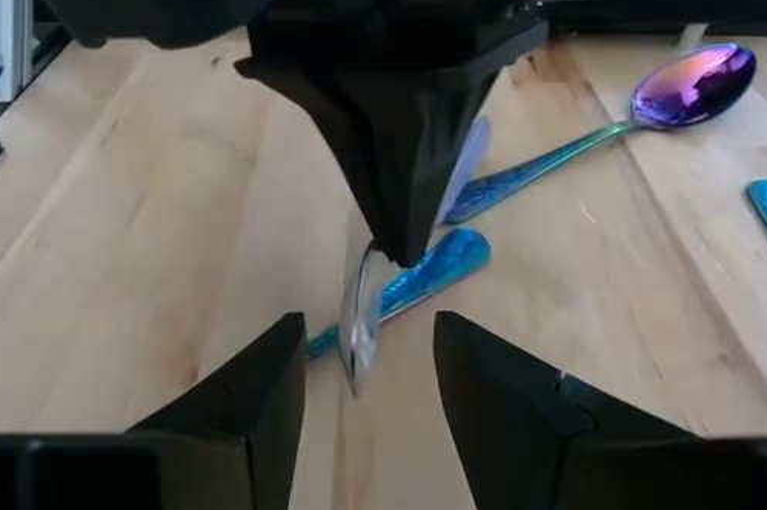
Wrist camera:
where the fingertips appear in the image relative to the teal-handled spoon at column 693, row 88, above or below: below
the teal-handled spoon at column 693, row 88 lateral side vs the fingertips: right
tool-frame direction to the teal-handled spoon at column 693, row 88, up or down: up
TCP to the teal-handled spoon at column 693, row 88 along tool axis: 16.8 cm
